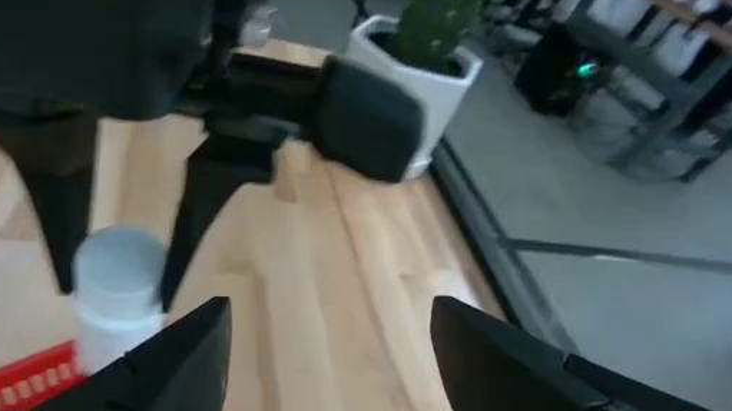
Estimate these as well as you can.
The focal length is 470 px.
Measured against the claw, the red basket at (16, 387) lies left.
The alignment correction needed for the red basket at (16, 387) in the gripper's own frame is 15.6 cm to the left and 9.9 cm down.
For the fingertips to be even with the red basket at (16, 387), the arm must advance 10.2 cm.
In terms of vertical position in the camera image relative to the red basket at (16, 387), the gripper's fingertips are further up.
